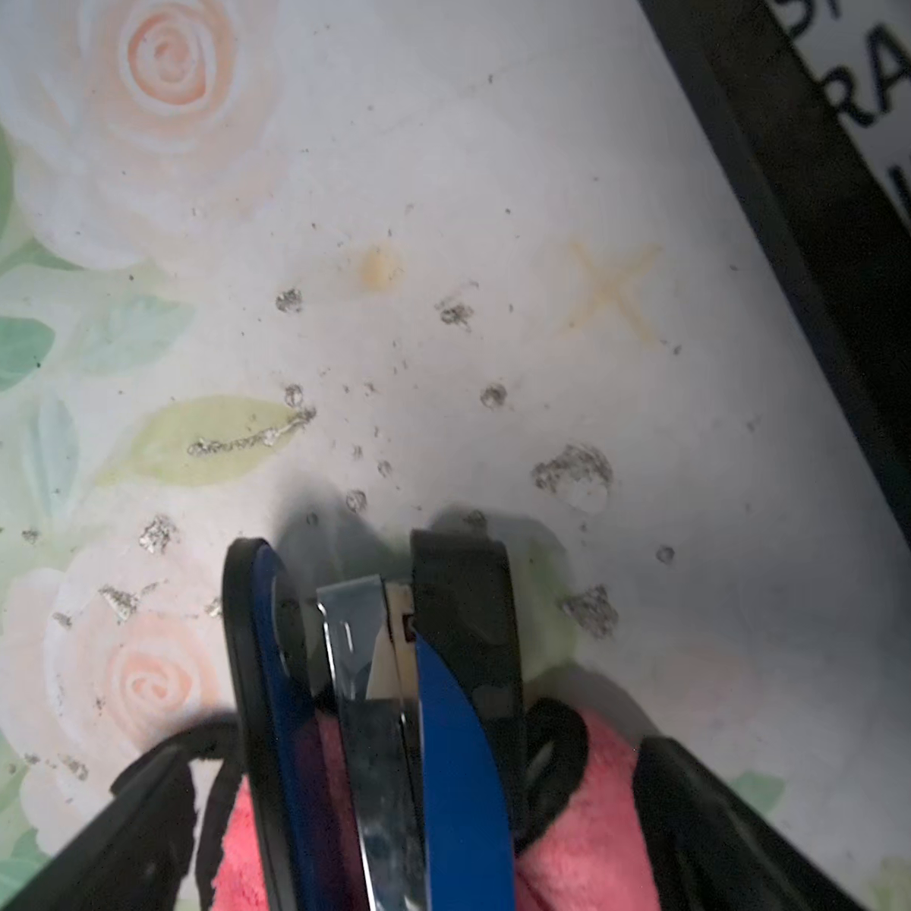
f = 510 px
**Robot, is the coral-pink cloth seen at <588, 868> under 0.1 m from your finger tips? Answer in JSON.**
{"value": true}

